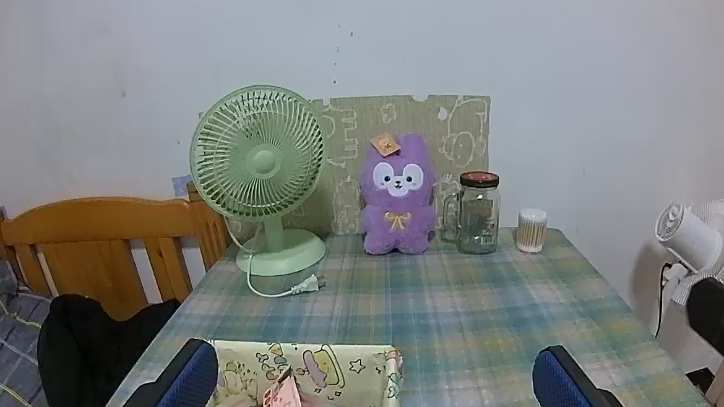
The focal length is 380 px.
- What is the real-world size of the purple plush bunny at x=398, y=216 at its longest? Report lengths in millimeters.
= 179
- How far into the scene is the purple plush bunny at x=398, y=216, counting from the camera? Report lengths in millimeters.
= 674
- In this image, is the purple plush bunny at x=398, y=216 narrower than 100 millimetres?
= No
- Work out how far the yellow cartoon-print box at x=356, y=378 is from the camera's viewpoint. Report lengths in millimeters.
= 321
